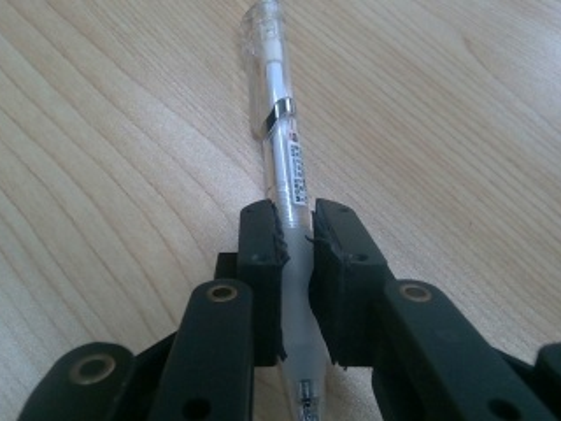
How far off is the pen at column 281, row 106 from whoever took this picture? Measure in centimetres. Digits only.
11.4
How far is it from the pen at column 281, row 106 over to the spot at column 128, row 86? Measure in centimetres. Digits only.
5.9
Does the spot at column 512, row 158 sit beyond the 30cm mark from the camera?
No
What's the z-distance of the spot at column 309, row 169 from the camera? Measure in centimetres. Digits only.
12.5
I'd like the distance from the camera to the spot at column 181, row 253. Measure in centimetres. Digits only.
11.3
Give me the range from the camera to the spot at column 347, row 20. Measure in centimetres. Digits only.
14.8
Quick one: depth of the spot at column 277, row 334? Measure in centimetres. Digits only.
7.4
